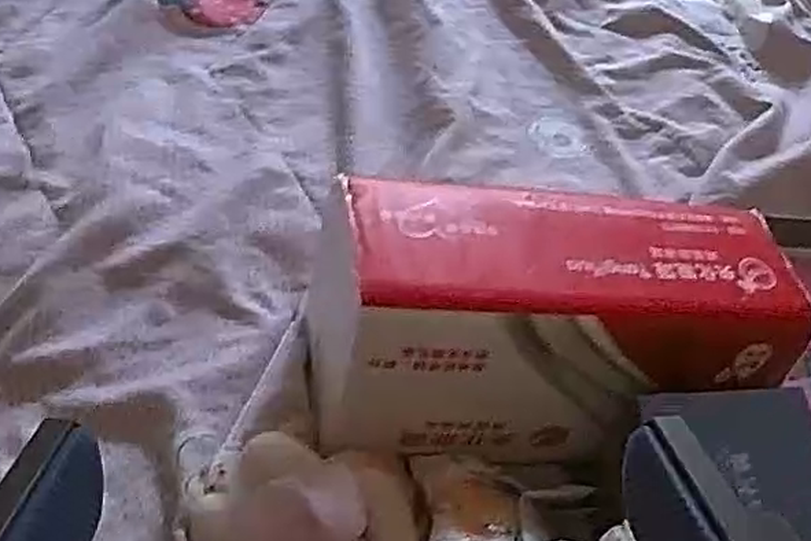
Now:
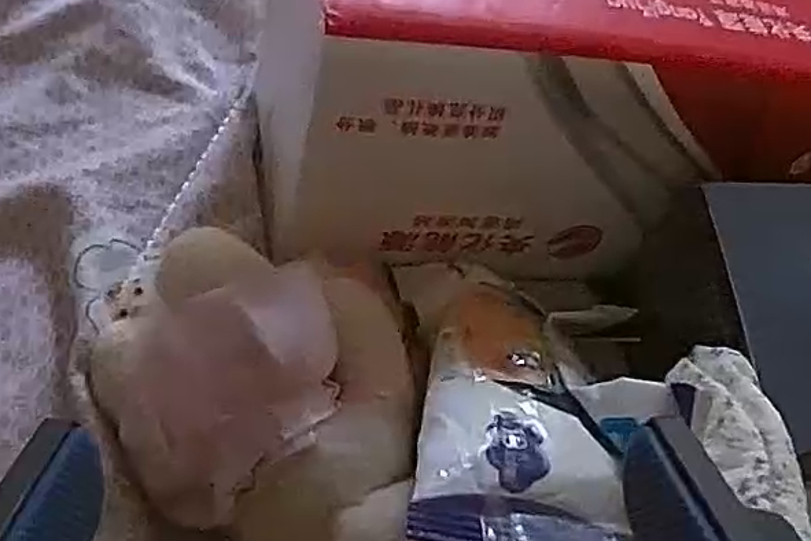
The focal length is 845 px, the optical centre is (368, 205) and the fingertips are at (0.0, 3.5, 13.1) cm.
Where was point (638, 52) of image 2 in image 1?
[587, 307]
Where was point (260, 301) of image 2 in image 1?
[312, 485]
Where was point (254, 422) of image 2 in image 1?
out of view
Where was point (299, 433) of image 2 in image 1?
out of view
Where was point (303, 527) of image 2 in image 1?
out of view
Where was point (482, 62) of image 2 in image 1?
[471, 320]
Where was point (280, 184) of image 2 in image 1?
[326, 395]
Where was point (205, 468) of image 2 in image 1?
out of view
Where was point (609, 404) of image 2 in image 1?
out of view
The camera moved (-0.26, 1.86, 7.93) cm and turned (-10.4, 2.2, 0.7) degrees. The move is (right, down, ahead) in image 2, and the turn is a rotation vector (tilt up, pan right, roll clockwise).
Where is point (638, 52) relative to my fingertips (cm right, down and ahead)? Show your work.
Match in image 1: (587, 307)
Lens distortion: too large to triangulate
Depth by eye ≈ 18.5 cm
Right of the camera ≈ 6.2 cm
Down from the camera ≈ -3.5 cm
Offset = (right, down, depth) − fingertips = (6.2, -3.5, 18.5) − (0.0, 3.5, 13.1) = (6.2, -7.0, 5.4) cm
Between the fingers? no
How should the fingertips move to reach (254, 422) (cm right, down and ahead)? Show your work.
Match in image 1: out of view, so can't triangulate
Depth by eye ≈ 15.8 cm
Right of the camera ≈ -2.2 cm
Down from the camera ≈ 4.2 cm
Offset = (right, down, depth) − fingertips = (-2.2, 4.2, 15.8) − (0.0, 3.5, 13.1) = (-2.2, 0.7, 2.7) cm
Between the fingers? no
